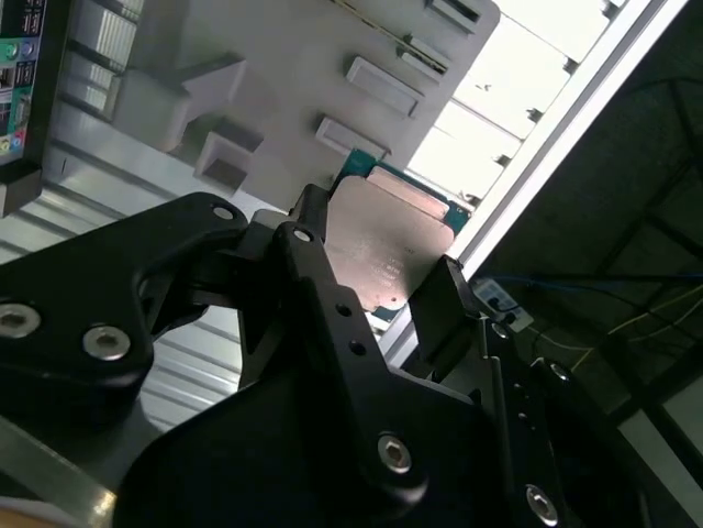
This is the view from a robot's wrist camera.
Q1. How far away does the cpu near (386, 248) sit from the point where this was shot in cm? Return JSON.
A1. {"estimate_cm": 14.5}

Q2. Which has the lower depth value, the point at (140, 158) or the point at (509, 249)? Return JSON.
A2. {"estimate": "point at (140, 158)"}

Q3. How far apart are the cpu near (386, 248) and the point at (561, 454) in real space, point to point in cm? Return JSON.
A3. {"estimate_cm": 7.7}

